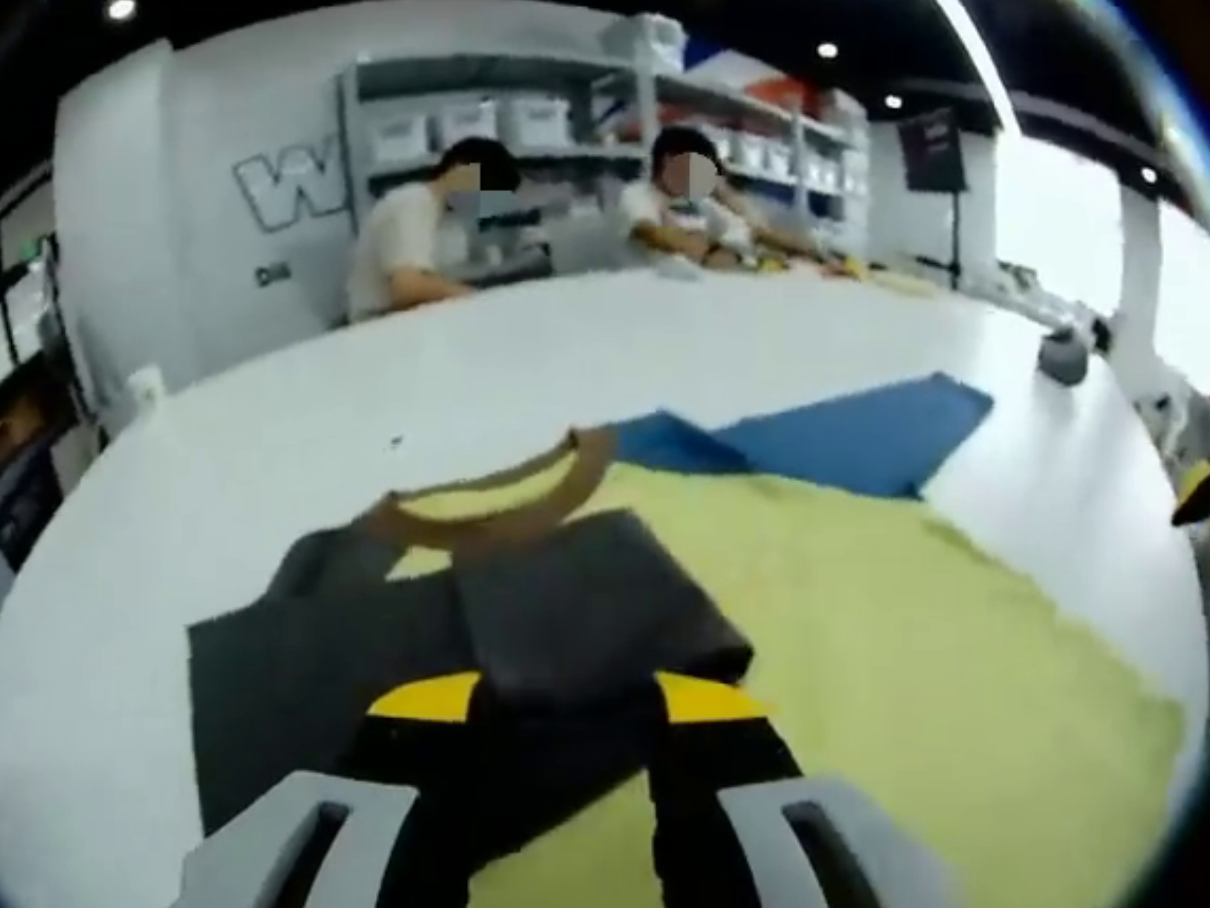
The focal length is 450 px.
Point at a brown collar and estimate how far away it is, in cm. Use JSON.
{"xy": [519, 523], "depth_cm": 21.4}
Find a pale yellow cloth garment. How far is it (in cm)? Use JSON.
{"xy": [919, 672], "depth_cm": 11.9}
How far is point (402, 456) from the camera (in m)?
0.297
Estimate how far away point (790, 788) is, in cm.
5.4
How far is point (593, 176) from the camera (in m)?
2.452
